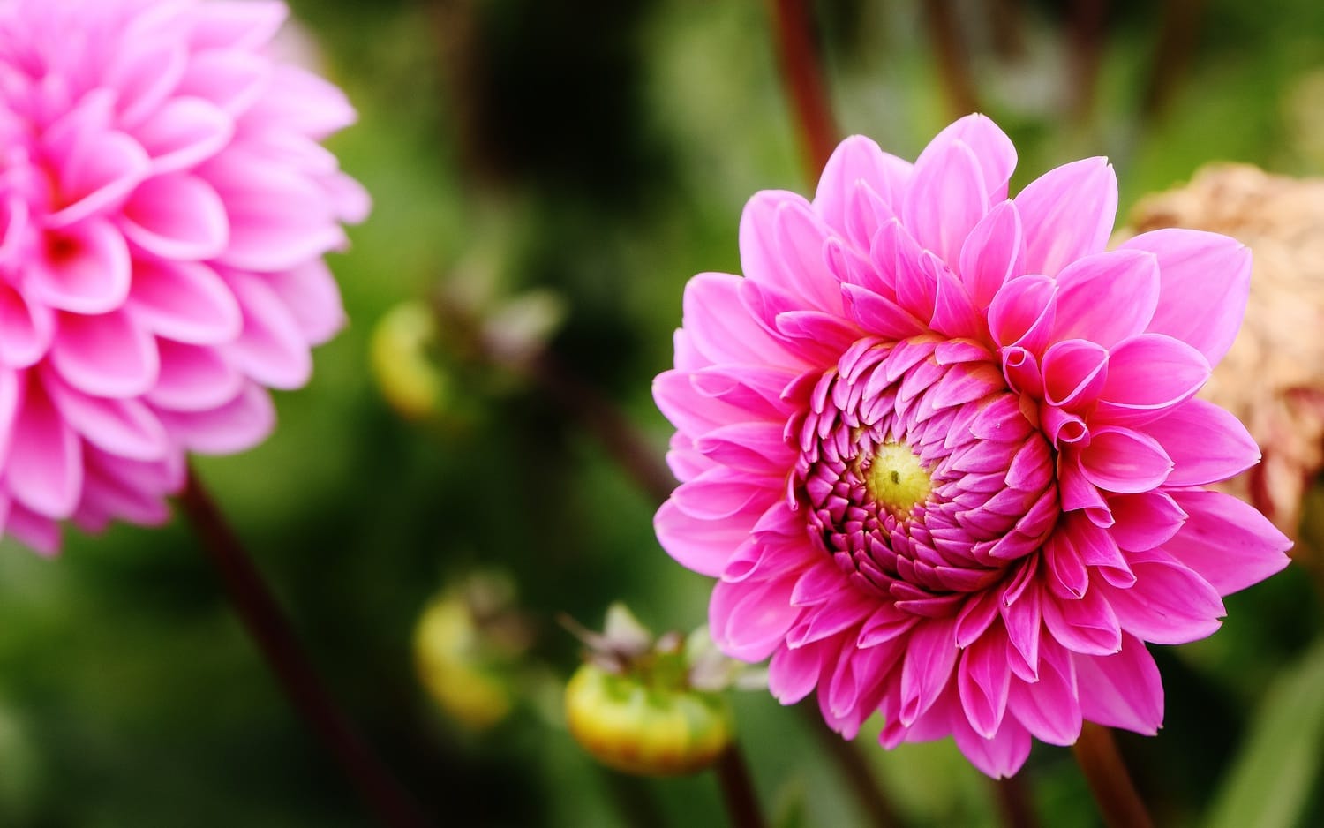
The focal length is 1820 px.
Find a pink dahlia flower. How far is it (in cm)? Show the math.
Position in the image: (961, 449)
Endpoints: (839, 147), (1078, 730)
Size in pixels = √((1078 - 839)² + (730 - 147)²) = 630 px
Actual size ≈ 9.3 cm
Depth = focal length · actual size / size in pixels = 1820 · 9.3 / 630 = 26.9 cm
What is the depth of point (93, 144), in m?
0.33
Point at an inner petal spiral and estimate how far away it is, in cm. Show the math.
Position in the image: (923, 472)
Endpoints: (857, 342), (984, 589)
Size in pixels = √((984 - 857)² + (589 - 342)²) = 278 px
Actual size ≈ 4.1 cm
Depth = focal length · actual size / size in pixels = 1820 · 4.1 / 278 = 26.8 cm
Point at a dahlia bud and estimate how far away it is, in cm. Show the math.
Position in the image: (650, 698)
Endpoints: (579, 668), (731, 735)
Size in pixels = √((731 - 579)² + (735 - 668)²) = 166 px
Actual size ≈ 2.8 cm
Depth = focal length · actual size / size in pixels = 1820 · 2.8 / 166 = 30.7 cm
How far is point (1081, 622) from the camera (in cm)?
25.9
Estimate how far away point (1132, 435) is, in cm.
25.7
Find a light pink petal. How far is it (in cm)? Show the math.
Position in the image: (1199, 286)
Endpoints: (1176, 228), (1222, 357)
Size in pixels = √((1222 - 1176)² + (357 - 228)²) = 137 px
Actual size ≈ 1.9 cm
Depth = focal length · actual size / size in pixels = 1820 · 1.9 / 137 = 25.2 cm
